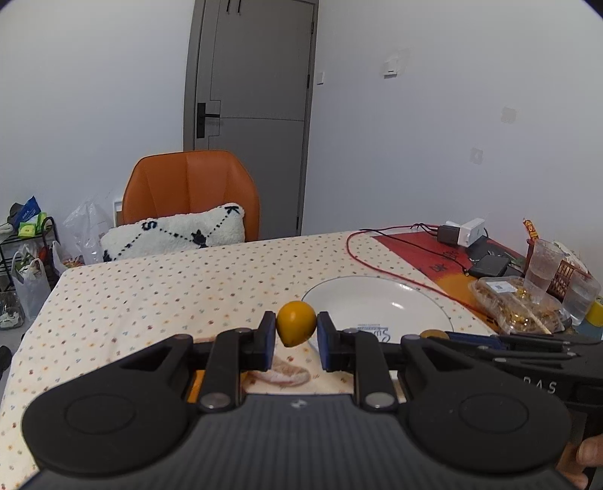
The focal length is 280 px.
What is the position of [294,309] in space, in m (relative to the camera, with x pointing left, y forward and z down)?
(0.002, 0.150, 0.031)

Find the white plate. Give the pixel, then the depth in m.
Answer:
(377, 305), 0.406 m

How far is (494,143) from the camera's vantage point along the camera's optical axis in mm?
731

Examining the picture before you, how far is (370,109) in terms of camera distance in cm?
129.0

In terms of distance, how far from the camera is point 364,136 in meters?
1.38

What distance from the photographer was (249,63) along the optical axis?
1.53 meters

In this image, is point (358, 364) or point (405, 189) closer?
point (358, 364)

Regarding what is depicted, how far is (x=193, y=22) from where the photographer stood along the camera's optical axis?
1246mm

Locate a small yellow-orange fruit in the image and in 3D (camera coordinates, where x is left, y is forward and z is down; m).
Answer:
[297, 323], at (0.000, 0.145, 0.038)

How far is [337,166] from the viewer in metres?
1.66

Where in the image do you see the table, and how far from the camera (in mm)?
(151,287), 425 mm

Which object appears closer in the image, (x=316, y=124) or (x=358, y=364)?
(x=358, y=364)

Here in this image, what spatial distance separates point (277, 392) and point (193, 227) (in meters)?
0.69

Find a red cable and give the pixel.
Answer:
[374, 268]

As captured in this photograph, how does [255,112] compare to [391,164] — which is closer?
[391,164]

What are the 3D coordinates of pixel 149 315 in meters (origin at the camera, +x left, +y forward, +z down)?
(0.215, 0.359, 0.092)

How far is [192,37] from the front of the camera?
1.30m

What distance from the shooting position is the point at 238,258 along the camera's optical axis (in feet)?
1.78

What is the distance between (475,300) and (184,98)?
181.8cm

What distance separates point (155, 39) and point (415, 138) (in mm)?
1645

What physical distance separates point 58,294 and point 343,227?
4.992ft
